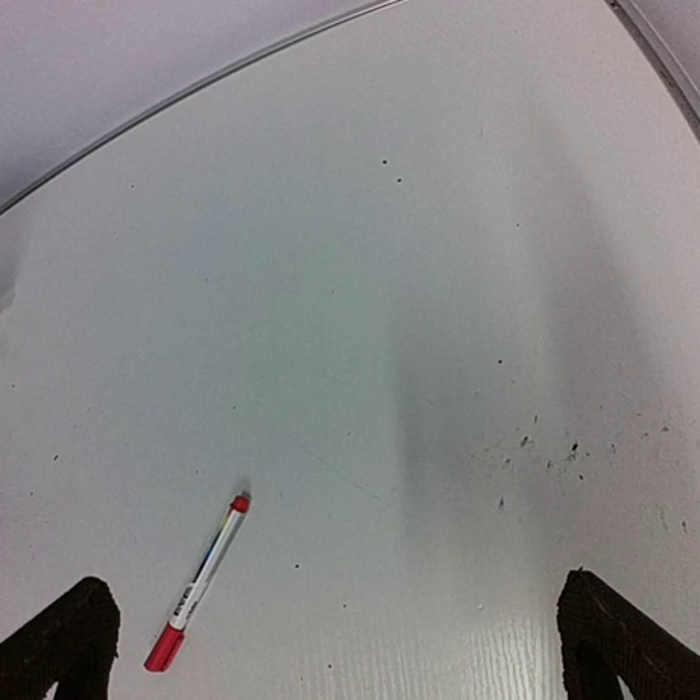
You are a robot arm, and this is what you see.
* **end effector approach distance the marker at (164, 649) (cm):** 11
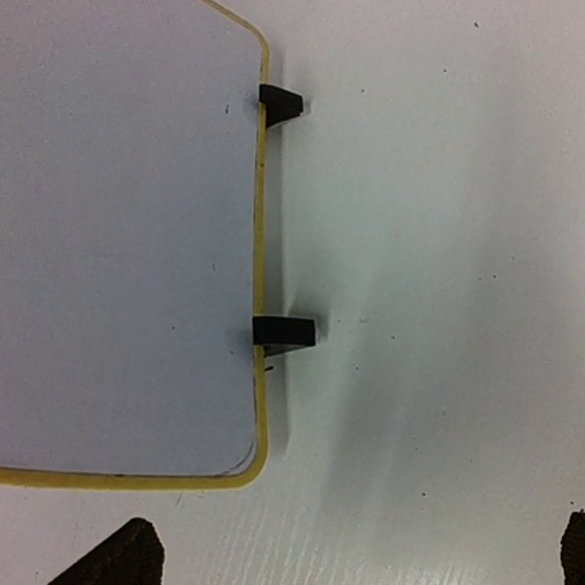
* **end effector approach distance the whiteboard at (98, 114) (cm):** 13
